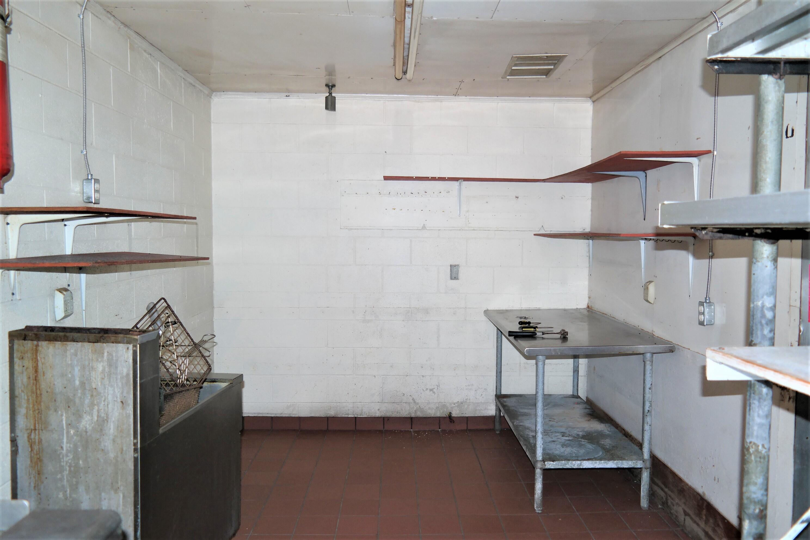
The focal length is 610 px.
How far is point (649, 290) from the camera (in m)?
3.361
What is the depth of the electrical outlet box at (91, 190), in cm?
256.5
